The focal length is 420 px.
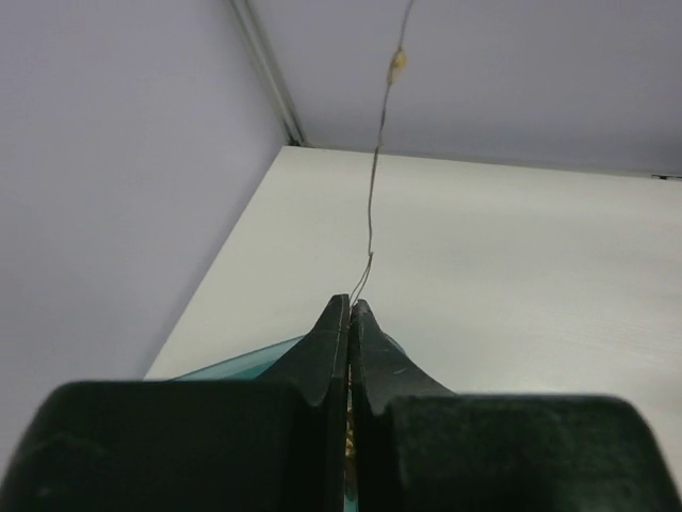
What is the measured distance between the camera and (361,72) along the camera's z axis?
70.0 centimetres

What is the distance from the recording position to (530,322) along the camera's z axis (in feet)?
1.74

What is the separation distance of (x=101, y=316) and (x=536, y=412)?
2.045 feet

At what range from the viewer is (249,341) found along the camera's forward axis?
0.61 m

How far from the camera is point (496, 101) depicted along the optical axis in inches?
25.92

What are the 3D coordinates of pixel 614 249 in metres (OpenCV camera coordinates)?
(0.362, -0.010, 0.557)

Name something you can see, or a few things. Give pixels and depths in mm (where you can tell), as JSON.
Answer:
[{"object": "small pale bead", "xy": [396, 66], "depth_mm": 657}, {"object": "thin wire", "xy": [371, 203]}]

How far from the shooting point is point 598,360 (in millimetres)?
485

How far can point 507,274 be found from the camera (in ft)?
1.88

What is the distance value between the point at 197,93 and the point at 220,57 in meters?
0.08

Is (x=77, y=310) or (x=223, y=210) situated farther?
(x=223, y=210)

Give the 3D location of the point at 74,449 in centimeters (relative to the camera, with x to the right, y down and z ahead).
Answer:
(-2.0, 1.4, 3.1)

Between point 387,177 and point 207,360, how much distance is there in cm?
41.8

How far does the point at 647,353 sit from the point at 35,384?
2.350ft

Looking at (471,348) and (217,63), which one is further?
(217,63)

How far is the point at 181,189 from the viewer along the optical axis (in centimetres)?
63.8

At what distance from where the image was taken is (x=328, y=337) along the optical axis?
0.340 ft

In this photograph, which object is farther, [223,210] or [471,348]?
[223,210]
